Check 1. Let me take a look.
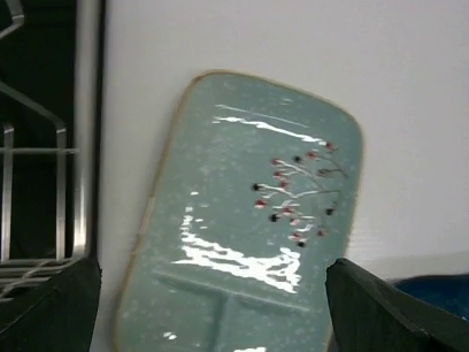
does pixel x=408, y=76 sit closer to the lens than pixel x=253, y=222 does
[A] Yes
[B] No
B
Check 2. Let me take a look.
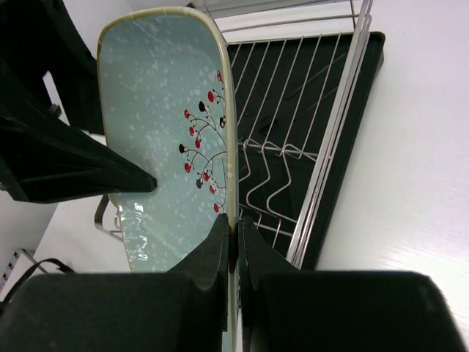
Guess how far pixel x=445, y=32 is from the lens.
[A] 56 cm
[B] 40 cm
B
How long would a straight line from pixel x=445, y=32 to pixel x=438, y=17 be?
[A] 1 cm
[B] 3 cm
B
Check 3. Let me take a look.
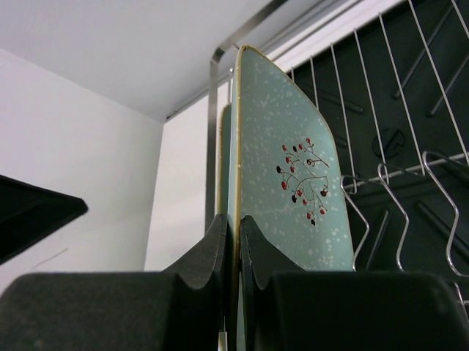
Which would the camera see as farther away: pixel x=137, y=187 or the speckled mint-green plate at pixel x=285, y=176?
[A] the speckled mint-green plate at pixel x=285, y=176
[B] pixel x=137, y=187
B
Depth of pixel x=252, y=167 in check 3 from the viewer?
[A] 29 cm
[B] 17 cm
B
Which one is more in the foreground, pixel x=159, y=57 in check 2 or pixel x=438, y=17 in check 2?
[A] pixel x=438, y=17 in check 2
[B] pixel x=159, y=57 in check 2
B
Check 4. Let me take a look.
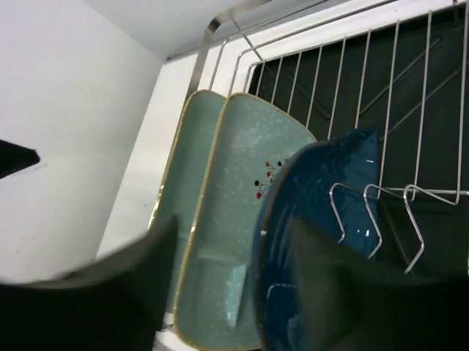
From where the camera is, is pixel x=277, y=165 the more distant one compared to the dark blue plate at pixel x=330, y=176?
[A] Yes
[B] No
A
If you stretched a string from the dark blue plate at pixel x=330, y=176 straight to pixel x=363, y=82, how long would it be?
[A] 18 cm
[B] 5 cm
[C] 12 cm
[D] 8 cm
A
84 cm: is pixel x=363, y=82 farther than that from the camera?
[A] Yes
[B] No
B
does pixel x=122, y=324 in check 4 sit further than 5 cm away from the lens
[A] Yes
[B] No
A
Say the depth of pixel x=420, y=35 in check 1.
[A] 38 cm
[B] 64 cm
A
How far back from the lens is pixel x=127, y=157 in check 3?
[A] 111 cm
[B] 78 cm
B
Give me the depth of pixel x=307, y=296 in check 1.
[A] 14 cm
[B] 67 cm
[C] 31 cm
C
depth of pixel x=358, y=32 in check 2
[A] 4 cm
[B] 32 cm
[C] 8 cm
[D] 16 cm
B
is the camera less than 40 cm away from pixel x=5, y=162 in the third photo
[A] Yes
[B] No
B
